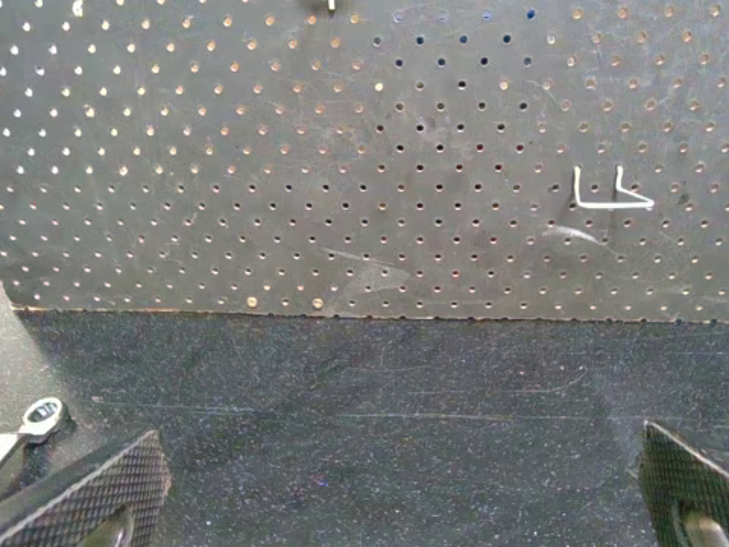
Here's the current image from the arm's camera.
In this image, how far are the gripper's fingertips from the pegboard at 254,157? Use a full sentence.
The distance separating the pegboard at 254,157 from the fingertips is 27.8 centimeters.
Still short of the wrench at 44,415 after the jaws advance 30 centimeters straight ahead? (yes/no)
no
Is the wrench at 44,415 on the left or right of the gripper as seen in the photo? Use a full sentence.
Aligning the TCP with the wrench at 44,415 requires a shift to the left.
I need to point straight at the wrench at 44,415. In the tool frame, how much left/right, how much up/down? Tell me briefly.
You'd move 22.5 centimeters left and 14.0 centimeters down.
